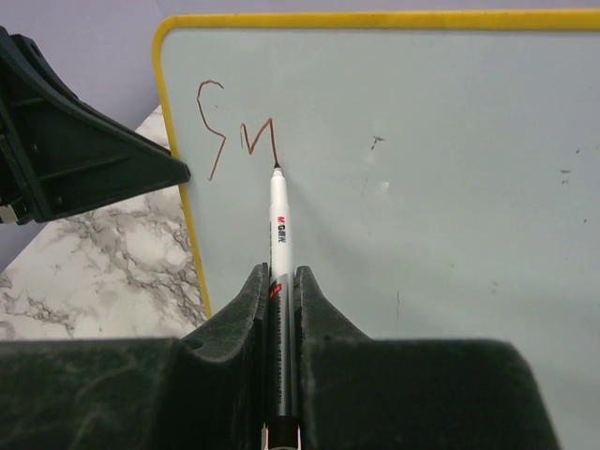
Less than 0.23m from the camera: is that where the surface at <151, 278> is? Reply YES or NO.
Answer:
NO
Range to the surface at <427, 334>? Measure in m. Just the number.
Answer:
0.194
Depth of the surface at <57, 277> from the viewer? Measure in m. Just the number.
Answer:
0.476
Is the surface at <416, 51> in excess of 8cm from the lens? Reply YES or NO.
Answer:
YES
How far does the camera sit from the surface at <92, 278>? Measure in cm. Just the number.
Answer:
46.1
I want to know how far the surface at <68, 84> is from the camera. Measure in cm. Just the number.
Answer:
56.8
